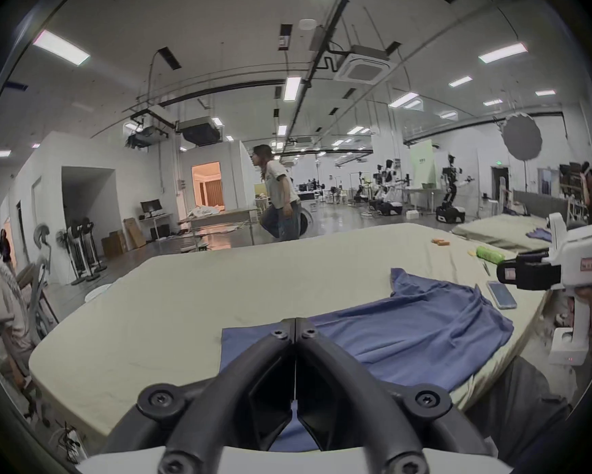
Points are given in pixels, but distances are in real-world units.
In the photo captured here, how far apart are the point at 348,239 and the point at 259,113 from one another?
9460 millimetres

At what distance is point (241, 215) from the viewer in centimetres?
225.6

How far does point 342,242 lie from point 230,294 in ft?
2.324

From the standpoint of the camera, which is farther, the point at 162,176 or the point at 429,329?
the point at 162,176

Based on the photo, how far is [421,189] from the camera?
4532mm

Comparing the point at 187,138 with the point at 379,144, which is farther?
the point at 379,144

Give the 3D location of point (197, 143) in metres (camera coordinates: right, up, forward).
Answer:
(-3.578, 3.405, 5.856)

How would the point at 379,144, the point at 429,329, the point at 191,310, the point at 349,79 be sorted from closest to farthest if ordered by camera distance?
the point at 429,329 < the point at 191,310 < the point at 349,79 < the point at 379,144

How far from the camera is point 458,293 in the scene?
0.410 metres

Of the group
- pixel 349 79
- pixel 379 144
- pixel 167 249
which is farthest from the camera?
pixel 379 144

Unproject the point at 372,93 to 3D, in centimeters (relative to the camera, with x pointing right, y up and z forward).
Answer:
(312.5, 581.3, 600.0)

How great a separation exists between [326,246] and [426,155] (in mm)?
5498

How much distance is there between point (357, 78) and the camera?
309.1cm

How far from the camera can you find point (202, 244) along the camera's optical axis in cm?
328.0

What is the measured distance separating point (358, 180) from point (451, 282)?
28.822 feet

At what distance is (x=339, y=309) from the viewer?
49.1cm

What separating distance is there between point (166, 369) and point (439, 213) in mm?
4968

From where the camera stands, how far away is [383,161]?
6648 millimetres

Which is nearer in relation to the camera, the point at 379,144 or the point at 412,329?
the point at 412,329

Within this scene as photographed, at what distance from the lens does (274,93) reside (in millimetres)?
6790

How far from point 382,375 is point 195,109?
31.104 feet

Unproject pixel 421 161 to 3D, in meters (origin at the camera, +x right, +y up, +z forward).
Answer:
(3.775, 2.259, 4.716)

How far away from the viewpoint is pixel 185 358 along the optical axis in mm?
331
